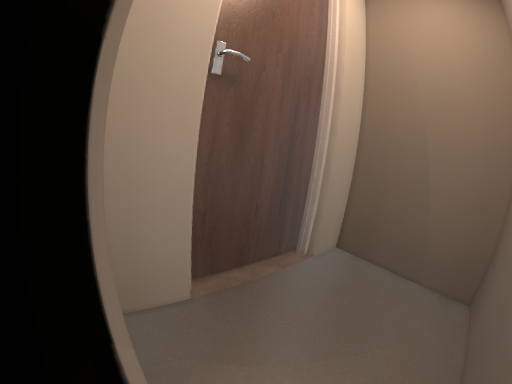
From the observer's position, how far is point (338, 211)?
1.445 meters

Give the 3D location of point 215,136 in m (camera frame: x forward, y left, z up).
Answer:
(0.873, 0.165, 0.226)

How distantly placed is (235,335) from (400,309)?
828 mm

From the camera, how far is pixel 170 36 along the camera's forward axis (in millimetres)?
540

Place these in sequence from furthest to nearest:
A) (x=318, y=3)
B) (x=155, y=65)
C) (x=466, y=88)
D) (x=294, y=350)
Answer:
(x=318, y=3) > (x=466, y=88) > (x=294, y=350) > (x=155, y=65)

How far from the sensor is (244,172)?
3.323ft

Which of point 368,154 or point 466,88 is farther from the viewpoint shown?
point 368,154

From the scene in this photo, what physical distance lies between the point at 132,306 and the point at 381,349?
985 mm

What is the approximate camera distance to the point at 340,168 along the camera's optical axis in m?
1.322

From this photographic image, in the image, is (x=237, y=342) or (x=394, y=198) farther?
(x=394, y=198)

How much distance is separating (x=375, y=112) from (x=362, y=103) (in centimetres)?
12.2

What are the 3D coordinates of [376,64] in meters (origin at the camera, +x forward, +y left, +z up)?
(1.206, -0.840, 0.889)

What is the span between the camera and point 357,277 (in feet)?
3.799

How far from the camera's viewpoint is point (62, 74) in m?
0.123

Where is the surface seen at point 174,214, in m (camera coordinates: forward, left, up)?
(0.721, 0.279, -0.077)

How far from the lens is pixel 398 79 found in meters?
1.105

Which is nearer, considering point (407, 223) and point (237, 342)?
point (237, 342)

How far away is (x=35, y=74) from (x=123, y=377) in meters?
0.562

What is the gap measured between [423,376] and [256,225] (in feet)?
3.486

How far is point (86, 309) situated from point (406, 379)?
93.9cm

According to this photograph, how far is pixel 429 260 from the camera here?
1.016 meters

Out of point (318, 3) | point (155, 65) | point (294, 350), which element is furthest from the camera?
point (318, 3)

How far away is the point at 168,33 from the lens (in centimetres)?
53.2
